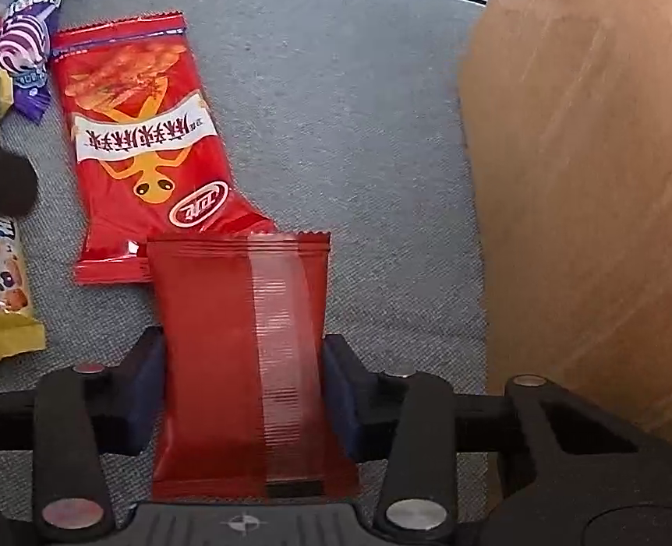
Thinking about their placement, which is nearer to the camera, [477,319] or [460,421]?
[460,421]

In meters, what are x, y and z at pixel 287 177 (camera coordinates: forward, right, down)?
(0.211, -0.018, -0.035)

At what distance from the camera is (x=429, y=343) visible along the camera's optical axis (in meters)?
0.19

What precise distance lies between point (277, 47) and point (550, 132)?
14.0cm

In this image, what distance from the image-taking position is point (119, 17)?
242 mm

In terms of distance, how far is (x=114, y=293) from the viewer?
17.3cm

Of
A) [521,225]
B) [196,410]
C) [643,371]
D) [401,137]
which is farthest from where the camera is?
[401,137]

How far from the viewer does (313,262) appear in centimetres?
14.9

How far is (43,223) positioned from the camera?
18.1 cm

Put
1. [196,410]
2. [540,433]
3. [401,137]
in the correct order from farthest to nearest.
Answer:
[401,137] → [196,410] → [540,433]

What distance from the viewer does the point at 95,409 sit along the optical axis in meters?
0.09

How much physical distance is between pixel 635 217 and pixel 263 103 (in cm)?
16.0

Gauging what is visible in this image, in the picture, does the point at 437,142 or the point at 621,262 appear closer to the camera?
the point at 621,262

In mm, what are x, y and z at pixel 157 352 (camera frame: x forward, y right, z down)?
(122, -38, 18)

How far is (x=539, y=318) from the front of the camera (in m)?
0.16

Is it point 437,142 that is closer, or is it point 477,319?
point 477,319

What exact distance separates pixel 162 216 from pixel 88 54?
9.3cm

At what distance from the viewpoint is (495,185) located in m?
0.20

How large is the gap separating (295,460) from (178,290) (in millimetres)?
51

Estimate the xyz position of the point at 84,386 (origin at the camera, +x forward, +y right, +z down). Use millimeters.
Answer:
(88, -40, 20)

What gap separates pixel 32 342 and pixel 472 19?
0.26m

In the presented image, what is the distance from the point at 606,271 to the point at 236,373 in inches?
3.51

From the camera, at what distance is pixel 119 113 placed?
204mm
